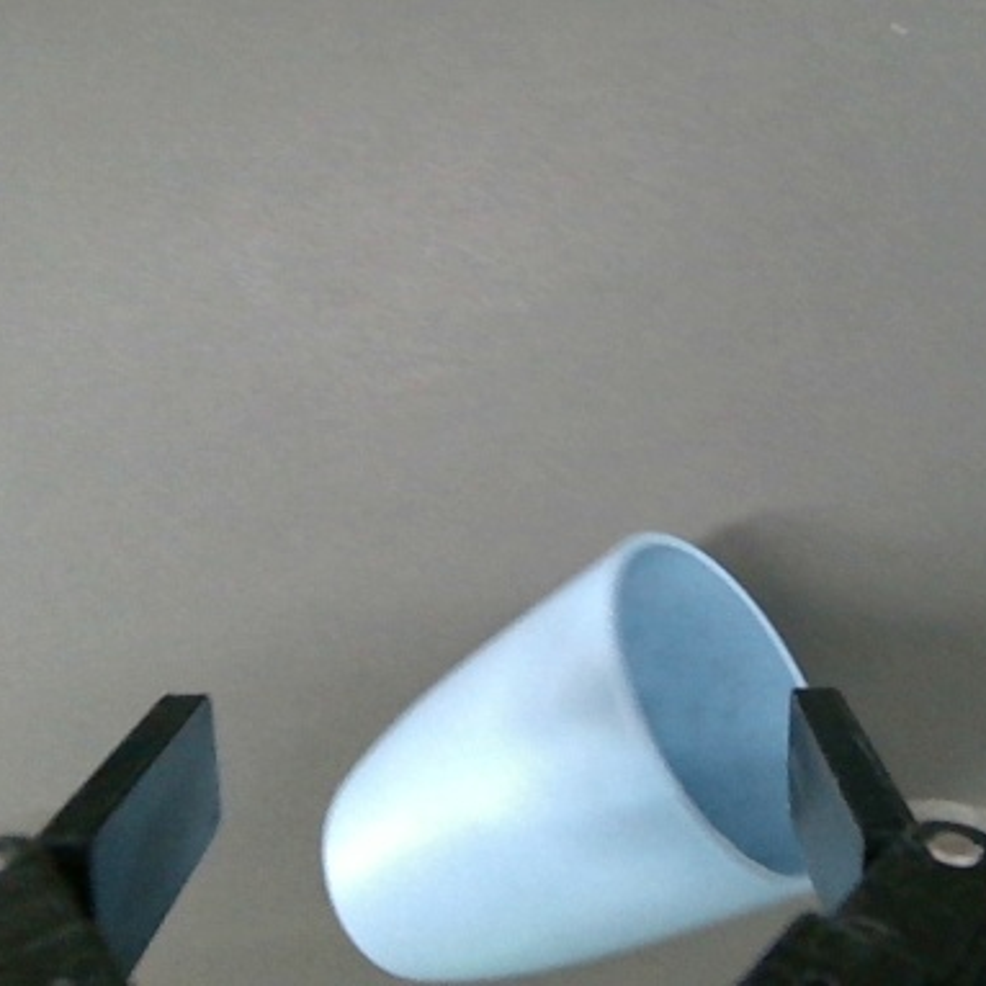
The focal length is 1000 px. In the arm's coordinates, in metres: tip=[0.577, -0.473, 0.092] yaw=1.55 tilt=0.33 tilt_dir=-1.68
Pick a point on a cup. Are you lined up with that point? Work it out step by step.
Cup: pixel (575, 804)
Where the gripper would land: (559, 699)
Error right in the picture ≈ 0.004 m
Error up in the picture ≈ -0.018 m
Picture right, in the arm's axes = (cos(yaw), sin(yaw)) = (cos(1.55), sin(1.55)) = (0.021, 1.000)
Picture up, in the arm's axes = (-sin(yaw), cos(yaw)) = (-1.000, 0.021)
Move = error right × picture right + error up × picture up = 0.004 × (0.021, 1.000) + (-0.018) × (-1.000, 0.021) = (0.018, 0.004) m
Goal = tip + move = (0.577, -0.473) + (0.018, 0.004) = (0.595, -0.469) m
Distance to move = √(0.018² + 0.004²) = 0.018 m
Lined up (within 0.02 m)? 0.018 < 0.02, so yes
